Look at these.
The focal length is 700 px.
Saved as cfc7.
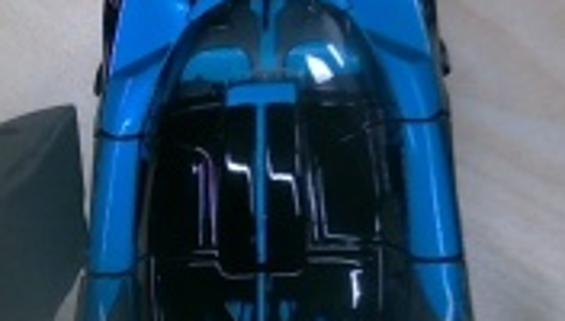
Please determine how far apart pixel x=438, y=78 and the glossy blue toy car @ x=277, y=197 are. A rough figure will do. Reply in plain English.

roughly 38 millimetres

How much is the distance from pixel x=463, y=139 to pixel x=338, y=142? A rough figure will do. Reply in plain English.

Around 44 millimetres.

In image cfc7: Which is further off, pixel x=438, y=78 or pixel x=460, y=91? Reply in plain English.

Pixel x=460, y=91 sits farther back.

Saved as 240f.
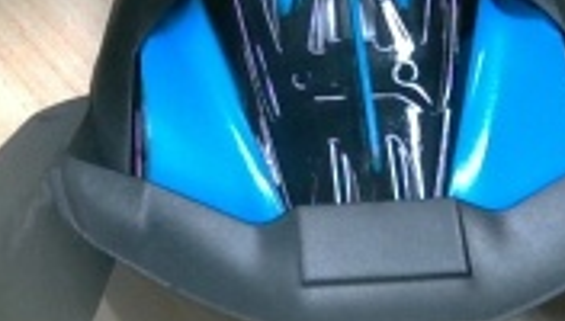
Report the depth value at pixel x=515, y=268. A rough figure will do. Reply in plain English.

It's roughly 62 millimetres from the lens.

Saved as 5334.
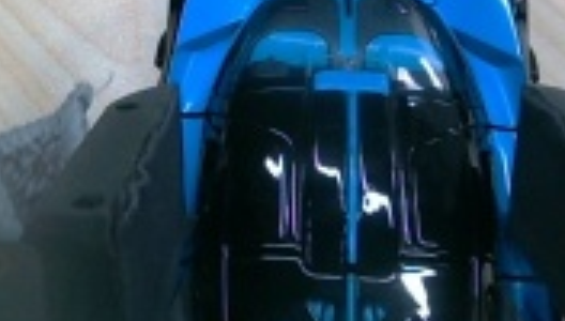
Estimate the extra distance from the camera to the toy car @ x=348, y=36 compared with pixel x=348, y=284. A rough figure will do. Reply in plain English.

Around 39 millimetres, I think.

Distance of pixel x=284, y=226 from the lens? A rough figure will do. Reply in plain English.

It's roughly 84 millimetres from the lens.

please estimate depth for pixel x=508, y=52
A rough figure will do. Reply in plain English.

Roughly 116 millimetres from the viewpoint.

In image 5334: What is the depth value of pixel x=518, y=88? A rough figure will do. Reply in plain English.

113 millimetres.

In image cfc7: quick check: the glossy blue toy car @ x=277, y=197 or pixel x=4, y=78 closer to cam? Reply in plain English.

The nearer one is the glossy blue toy car @ x=277, y=197.

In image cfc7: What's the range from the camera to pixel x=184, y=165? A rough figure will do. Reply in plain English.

Looks like 115 millimetres.

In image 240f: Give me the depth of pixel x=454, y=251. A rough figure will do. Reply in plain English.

It's 62 millimetres away.

